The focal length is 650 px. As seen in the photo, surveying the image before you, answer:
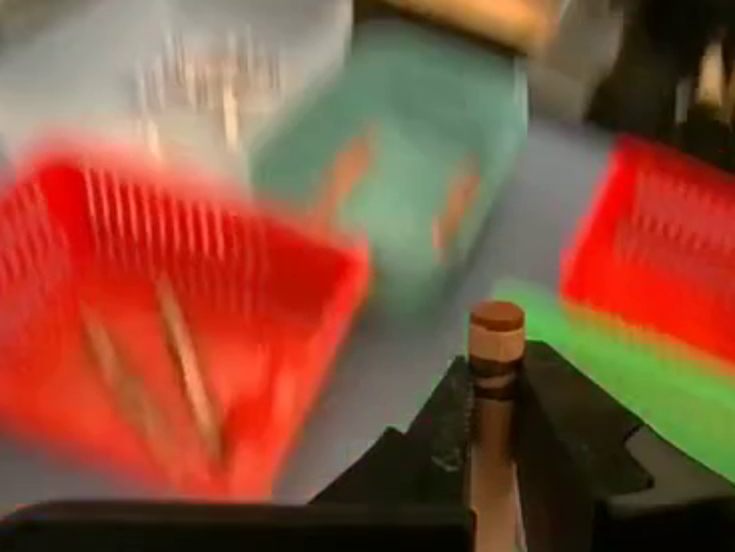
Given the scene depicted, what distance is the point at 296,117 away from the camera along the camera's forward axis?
0.348 meters

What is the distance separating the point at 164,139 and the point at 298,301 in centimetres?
14.5

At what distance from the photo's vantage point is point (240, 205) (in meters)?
0.271

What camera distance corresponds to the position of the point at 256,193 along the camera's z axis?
295 mm

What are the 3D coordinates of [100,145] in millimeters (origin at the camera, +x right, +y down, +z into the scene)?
(-114, -56, 283)

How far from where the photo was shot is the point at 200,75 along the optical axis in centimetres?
40.3

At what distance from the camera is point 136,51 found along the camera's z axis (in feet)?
1.322

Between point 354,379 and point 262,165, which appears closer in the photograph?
point 354,379

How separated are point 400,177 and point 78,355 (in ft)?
0.626

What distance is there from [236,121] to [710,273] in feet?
0.912

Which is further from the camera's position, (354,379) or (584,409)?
(354,379)

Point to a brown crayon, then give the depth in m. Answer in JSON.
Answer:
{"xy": [494, 447], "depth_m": 0.087}

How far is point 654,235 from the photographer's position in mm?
343

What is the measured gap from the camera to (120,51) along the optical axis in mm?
390

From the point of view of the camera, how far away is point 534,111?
428 millimetres

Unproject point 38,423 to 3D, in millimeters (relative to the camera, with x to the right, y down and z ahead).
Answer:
(-112, 50, 227)

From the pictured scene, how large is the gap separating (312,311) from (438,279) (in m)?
0.066

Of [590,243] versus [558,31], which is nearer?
[590,243]
